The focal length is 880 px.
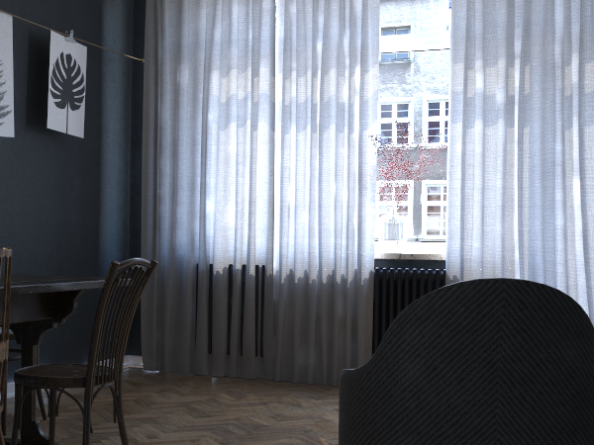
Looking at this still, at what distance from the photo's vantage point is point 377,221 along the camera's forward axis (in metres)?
5.84

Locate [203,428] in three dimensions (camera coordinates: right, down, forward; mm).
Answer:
(-441, 973, 4090)

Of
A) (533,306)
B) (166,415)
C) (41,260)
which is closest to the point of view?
(533,306)

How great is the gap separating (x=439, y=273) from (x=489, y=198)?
539 mm

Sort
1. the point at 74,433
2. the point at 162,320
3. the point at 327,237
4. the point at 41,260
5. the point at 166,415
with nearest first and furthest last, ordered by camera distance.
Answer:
the point at 74,433 < the point at 166,415 < the point at 41,260 < the point at 327,237 < the point at 162,320

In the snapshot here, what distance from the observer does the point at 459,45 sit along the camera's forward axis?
5.33m

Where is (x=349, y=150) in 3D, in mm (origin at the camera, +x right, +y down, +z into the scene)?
(323, -440, 5450)

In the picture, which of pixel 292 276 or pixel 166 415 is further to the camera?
pixel 292 276

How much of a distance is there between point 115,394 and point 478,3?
336 centimetres

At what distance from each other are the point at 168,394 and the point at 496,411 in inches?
135

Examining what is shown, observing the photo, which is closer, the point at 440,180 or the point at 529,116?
the point at 529,116

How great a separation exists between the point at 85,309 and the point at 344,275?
5.50ft

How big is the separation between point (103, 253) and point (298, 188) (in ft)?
4.57

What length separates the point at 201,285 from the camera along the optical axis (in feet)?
18.9

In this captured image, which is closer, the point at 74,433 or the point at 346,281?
the point at 74,433

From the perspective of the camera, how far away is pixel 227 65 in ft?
18.9

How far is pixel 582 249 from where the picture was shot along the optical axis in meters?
5.08

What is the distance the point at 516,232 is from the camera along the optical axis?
5195 mm

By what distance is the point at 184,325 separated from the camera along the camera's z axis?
5.79 metres

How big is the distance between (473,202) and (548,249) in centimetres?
51

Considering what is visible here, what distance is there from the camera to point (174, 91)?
5866 millimetres

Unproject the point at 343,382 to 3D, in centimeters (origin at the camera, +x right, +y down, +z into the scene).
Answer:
(11, 39, 212)

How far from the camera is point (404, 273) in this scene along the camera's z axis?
17.9 feet
